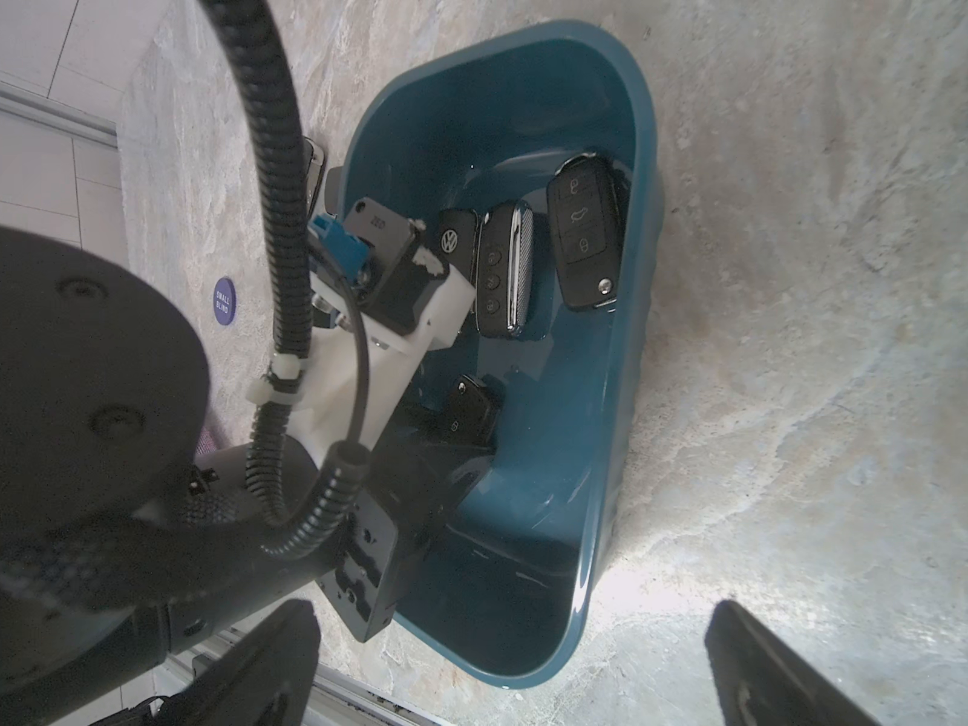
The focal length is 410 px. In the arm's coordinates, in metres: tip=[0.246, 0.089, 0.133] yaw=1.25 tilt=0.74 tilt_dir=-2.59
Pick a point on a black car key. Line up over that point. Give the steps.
Black car key: at (579, 192)
Going straight down, the gripper lands at: (657, 494)
Gap right in the image ≈ -0.030 m
Gap up in the image ≈ 0.133 m
Image right, in the arm's axes = (cos(yaw), sin(yaw)) = (cos(1.25), sin(1.25)) = (0.315, 0.949)
Image up, in the arm's axes = (-sin(yaw), cos(yaw)) = (-0.949, 0.315)
Move = gap right · image right + gap up · image up = -0.030 · (0.315, 0.949) + 0.133 · (-0.949, 0.315) = (-0.136, 0.013) m
Target = tip + move = (0.246, 0.089) + (-0.136, 0.013) = (0.110, 0.102) m
Distance to move = √((-0.136)² + 0.013²) = 0.137 m
Lined up already (within 0.02 m)? 0.137 ≥ 0.02, so no
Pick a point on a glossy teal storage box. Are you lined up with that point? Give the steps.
Glossy teal storage box: at (470, 129)
Going straight down, the gripper lands at: (657, 494)
Gap right in the image ≈ -0.087 m
Gap up in the image ≈ 0.173 m
Image right, in the arm's axes = (cos(yaw), sin(yaw)) = (cos(1.25), sin(1.25)) = (0.315, 0.949)
Image up, in the arm's axes = (-sin(yaw), cos(yaw)) = (-0.949, 0.315)
Move = gap right · image right + gap up · image up = -0.087 · (0.315, 0.949) + 0.173 · (-0.949, 0.315) = (-0.192, -0.028) m
Target = tip + move = (0.246, 0.089) + (-0.192, -0.028) = (0.054, 0.061) m
Distance to move = √((-0.192)² + (-0.028)²) = 0.194 m
Lined up (within 0.02 m)? 0.194 ≥ 0.02, so no
